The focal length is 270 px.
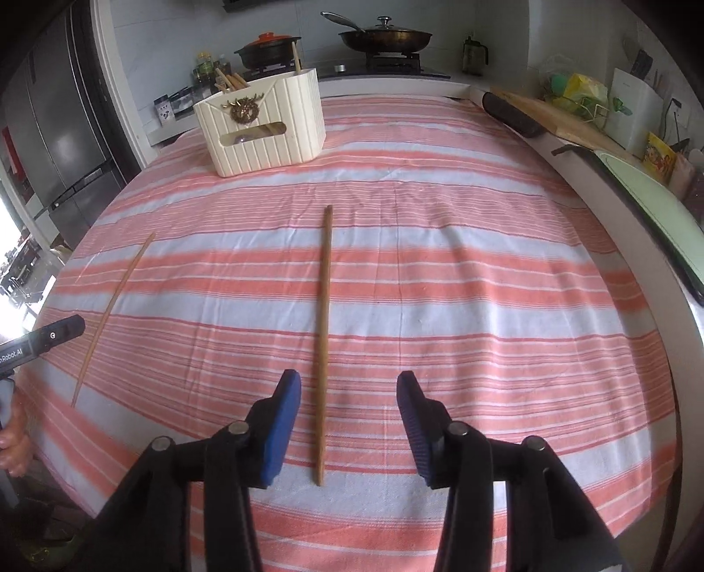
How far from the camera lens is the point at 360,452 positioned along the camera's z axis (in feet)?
0.42

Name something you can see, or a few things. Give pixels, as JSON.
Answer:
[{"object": "cutting board", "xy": [559, 120]}, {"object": "fridge", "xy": [66, 118]}]

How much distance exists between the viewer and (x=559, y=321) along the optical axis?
159mm

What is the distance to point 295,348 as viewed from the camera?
0.17 metres

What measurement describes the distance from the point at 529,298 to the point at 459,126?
1.277 ft

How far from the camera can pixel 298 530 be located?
0.337 ft

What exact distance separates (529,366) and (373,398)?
0.10 meters

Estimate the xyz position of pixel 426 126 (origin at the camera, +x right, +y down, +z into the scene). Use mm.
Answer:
(136, -304, 376)

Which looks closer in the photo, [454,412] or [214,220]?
[454,412]

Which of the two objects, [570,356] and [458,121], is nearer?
[570,356]

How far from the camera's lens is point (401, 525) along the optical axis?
0.328 feet

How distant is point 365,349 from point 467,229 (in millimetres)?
144

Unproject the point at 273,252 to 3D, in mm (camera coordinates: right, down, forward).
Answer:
(-64, -45, 226)

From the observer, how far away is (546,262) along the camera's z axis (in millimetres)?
191

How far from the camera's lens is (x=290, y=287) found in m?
0.20

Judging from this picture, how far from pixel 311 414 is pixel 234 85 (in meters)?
0.47

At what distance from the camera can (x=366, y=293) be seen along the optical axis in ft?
0.63

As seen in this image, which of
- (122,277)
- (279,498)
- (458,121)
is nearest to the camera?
(279,498)
